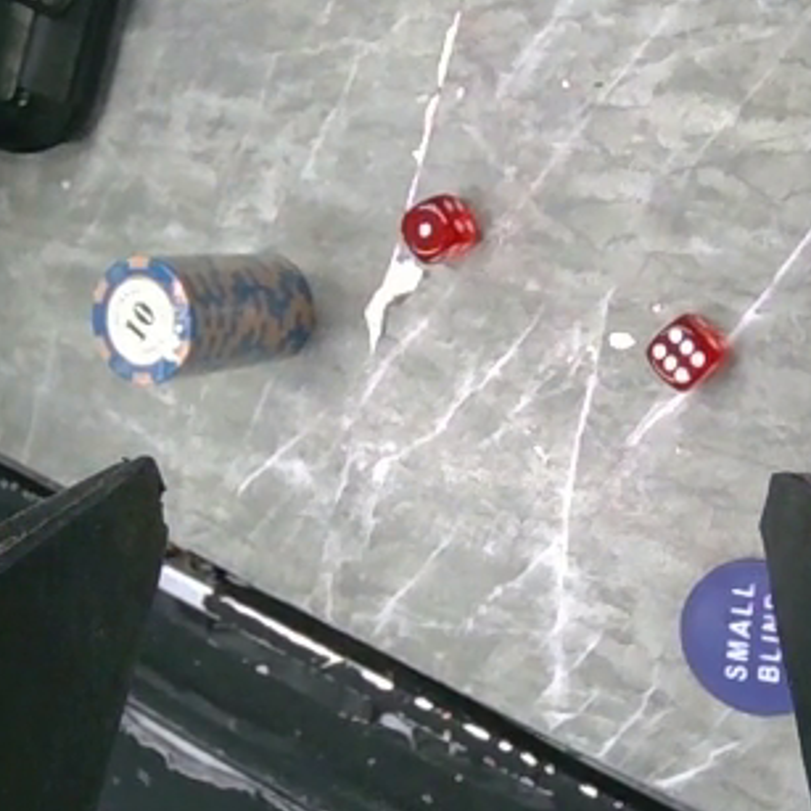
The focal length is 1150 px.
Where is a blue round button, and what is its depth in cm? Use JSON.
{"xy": [733, 630], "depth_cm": 35.0}
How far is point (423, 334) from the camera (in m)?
0.39
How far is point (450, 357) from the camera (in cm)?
38.6
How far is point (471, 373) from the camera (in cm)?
38.3
